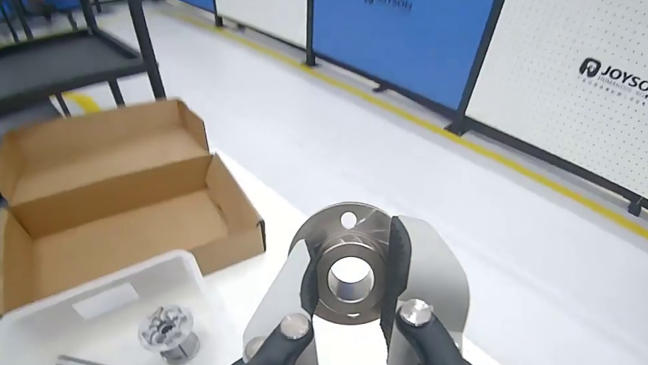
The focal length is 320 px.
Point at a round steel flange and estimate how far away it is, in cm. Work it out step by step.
Location: (348, 229)
Endpoints: (332, 322), (343, 203)
Apparent span = sqrt((343 - 332)^2 + (322 - 203)^2) = 120 px
Physical span: about 4.9 cm
Depth = focal length * physical span / apparent span = 320 * 4.9 / 120 = 13.1 cm
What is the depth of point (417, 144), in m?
1.718
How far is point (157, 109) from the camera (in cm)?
66.4
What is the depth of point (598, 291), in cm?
115.4
